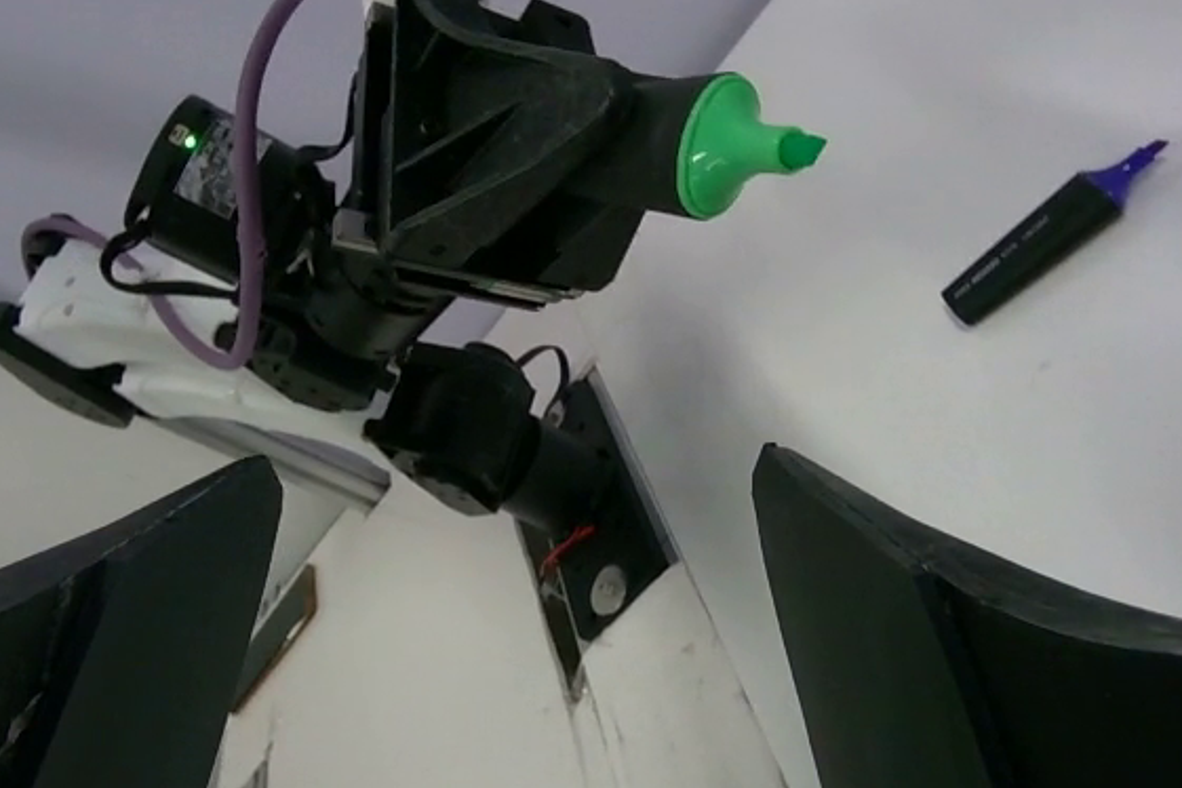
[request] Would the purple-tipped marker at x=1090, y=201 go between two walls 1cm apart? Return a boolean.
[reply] false
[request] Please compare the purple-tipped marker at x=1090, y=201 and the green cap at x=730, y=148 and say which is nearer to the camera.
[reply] the green cap
